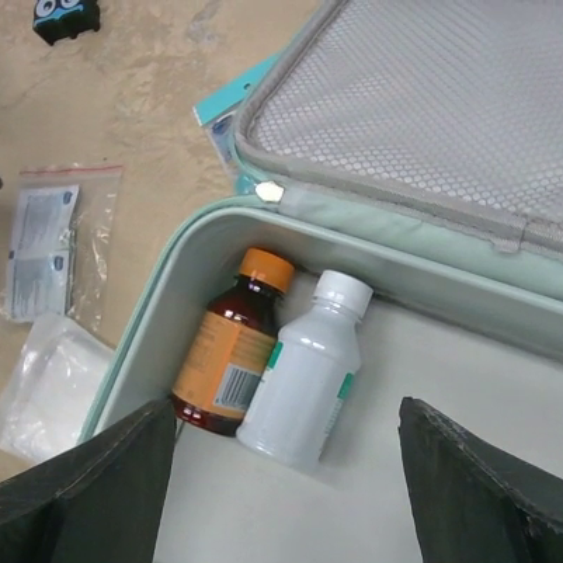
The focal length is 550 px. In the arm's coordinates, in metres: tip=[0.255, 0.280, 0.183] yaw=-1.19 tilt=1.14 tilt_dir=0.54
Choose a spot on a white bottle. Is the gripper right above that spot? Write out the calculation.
White bottle: at (313, 364)
Spot straight below the gripper: (381, 446)
Gap right in the image: about -0.025 m
Gap up in the image: about 0.038 m
Image right, in the arm's axes = (cos(yaw), sin(yaw)) = (cos(-1.19), sin(-1.19)) = (0.372, -0.928)
Image up, in the arm's axes = (-sin(yaw), cos(yaw)) = (0.928, 0.372)
Move = gap right * image right + gap up * image up = -0.025 * (0.372, -0.928) + 0.038 * (0.928, 0.372) = (0.026, 0.037) m
New position = tip + move = (0.255, 0.280) + (0.026, 0.037) = (0.281, 0.317) m
Distance to move = sqrt(0.026^2 + 0.037^2) = 0.045 m
Lined up (within 0.02 m)? 0.045 >= 0.02, so no
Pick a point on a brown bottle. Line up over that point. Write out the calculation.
Brown bottle: at (223, 368)
Spot straight below the gripper: (381, 446)
Gap right in the image: about -0.072 m
Gap up in the image: about 0.038 m
Image right, in the arm's axes = (cos(yaw), sin(yaw)) = (cos(-1.19), sin(-1.19)) = (0.372, -0.928)
Image up, in the arm's axes = (-sin(yaw), cos(yaw)) = (0.928, 0.372)
Move = gap right * image right + gap up * image up = -0.072 * (0.372, -0.928) + 0.038 * (0.928, 0.372) = (0.008, 0.081) m
New position = tip + move = (0.255, 0.280) + (0.008, 0.081) = (0.263, 0.361) m
Distance to move = sqrt(0.008^2 + 0.081^2) = 0.081 m
Lined up before the move (within 0.02 m)? 0.081 >= 0.02, so no
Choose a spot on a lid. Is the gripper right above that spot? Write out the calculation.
Lid: at (260, 266)
Spot straight below the gripper: (381, 446)
Gap right in the image: about -0.054 m
Gap up in the image: about 0.094 m
Image right, in the arm's axes = (cos(yaw), sin(yaw)) = (cos(-1.19), sin(-1.19)) = (0.372, -0.928)
Image up, in the arm's axes = (-sin(yaw), cos(yaw)) = (0.928, 0.372)
Move = gap right * image right + gap up * image up = -0.054 * (0.372, -0.928) + 0.094 * (0.928, 0.372) = (0.067, 0.085) m
New position = tip + move = (0.255, 0.280) + (0.067, 0.085) = (0.322, 0.365) m
Distance to move = sqrt(0.067^2 + 0.085^2) = 0.108 m
Lined up (within 0.02 m)? 0.108 >= 0.02, so no
